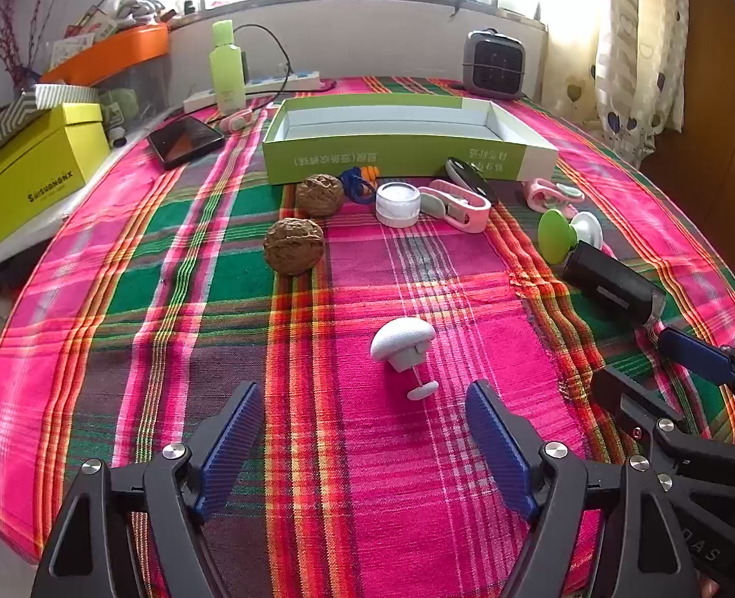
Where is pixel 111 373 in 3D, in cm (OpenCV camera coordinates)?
(-13.1, 3.8, 12.1)

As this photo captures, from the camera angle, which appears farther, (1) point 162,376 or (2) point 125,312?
(2) point 125,312

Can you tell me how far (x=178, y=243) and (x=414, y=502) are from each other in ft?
0.664

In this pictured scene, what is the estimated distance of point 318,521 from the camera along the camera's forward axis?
8.8cm

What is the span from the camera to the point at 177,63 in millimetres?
485

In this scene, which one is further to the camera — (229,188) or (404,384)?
(229,188)

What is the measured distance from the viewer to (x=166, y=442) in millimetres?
103

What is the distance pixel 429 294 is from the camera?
15.6 centimetres

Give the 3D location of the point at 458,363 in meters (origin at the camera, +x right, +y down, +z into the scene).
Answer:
(0.039, 0.027, 0.130)

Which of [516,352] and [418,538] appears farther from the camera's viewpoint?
[516,352]

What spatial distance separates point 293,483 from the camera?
97mm

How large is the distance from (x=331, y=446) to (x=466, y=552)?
2.51 inches

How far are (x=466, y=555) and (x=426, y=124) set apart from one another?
37.6cm

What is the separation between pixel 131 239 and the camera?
0.631ft

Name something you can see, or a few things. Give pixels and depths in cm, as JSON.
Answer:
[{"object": "shallow green cardboard tray", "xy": [401, 150], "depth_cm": 21.5}, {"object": "white mushroom-shaped knob", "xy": [403, 347], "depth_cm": 11.3}]

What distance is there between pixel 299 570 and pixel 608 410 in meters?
0.138

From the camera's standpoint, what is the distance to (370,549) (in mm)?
82

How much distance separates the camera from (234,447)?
82 mm
